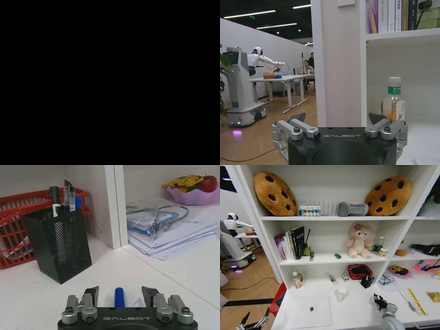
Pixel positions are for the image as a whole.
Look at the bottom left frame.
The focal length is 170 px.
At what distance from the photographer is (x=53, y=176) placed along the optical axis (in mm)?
479

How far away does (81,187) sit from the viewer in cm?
42.1

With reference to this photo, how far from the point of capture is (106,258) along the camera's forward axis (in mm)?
344

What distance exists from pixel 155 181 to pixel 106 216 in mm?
405

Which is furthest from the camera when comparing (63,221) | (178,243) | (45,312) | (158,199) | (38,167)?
(158,199)

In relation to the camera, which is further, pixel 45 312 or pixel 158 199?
pixel 158 199

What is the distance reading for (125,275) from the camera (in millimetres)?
288

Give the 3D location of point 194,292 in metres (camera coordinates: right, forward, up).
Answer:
(0.117, 0.236, -0.063)

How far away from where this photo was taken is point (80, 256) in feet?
0.982

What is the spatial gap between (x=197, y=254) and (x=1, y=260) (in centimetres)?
37.7

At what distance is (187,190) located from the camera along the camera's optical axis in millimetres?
603

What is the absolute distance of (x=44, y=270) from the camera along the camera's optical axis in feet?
1.023

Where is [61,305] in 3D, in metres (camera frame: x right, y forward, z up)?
(-0.069, 0.243, -0.081)

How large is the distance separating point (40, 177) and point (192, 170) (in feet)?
2.045

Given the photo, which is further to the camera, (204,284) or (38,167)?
(38,167)

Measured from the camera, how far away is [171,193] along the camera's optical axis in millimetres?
640

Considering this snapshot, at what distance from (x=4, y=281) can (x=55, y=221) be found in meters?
0.161

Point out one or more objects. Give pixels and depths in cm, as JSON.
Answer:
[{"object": "blue-capped pen", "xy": [118, 296], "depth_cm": 22.5}, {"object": "pen cup", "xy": [59, 245], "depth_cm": 26.5}]
